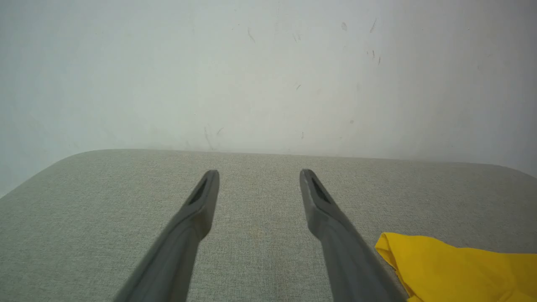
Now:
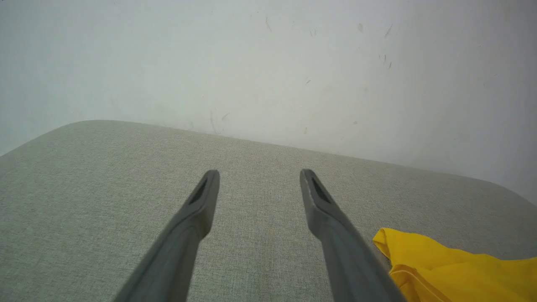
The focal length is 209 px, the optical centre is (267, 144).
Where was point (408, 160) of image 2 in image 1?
[411, 153]
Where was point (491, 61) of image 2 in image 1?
[482, 43]
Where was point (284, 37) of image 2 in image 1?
[268, 46]
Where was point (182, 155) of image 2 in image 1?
[177, 179]
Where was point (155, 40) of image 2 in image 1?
[140, 64]
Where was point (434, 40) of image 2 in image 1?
[420, 29]
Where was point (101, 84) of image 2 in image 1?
[93, 114]
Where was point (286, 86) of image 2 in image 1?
[277, 94]
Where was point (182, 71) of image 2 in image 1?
[171, 91]
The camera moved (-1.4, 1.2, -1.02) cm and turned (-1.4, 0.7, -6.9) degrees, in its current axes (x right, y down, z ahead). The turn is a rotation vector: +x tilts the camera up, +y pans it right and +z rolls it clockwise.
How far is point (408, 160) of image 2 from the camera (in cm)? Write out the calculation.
Match in image 1: (411, 153)
Lens distortion: small
Without the rotation = (411, 153) rotated by (1.4, -0.7, 6.9) degrees = (405, 165)
Shift in y = 165 - 160 = 5 px, too small to triangulate
Estimated depth ≈ 61.5 cm
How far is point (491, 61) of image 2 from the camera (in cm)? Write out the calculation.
Match in image 1: (482, 43)
Lens distortion: too large to triangulate
Estimated depth ≈ 47.0 cm
